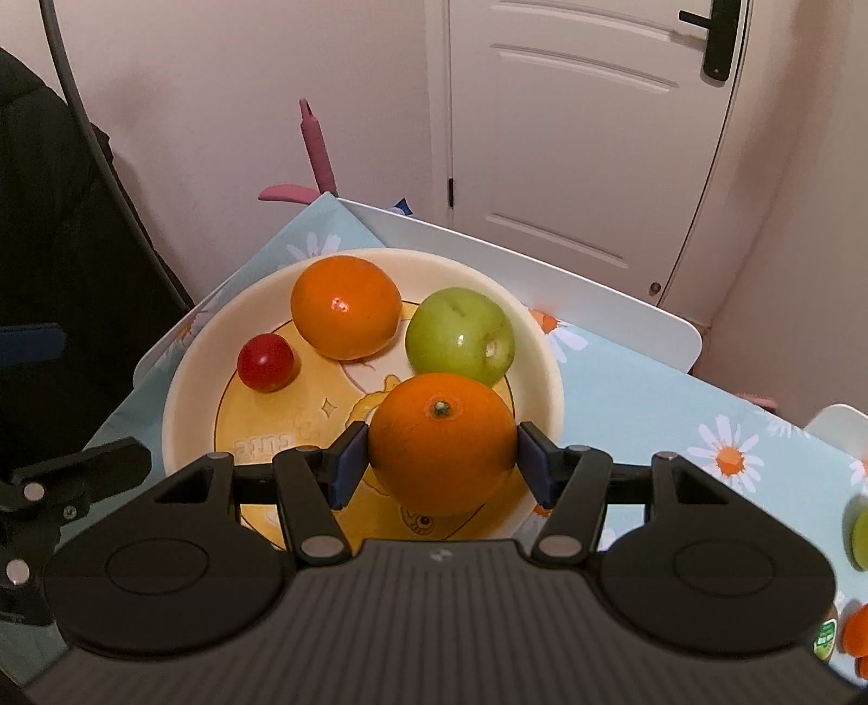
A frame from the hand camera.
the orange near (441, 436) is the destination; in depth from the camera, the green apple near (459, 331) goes closer
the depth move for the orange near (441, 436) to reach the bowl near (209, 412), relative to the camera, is farther
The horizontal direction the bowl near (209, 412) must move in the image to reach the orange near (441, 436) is right.
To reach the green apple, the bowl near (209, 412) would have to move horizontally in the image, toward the right.
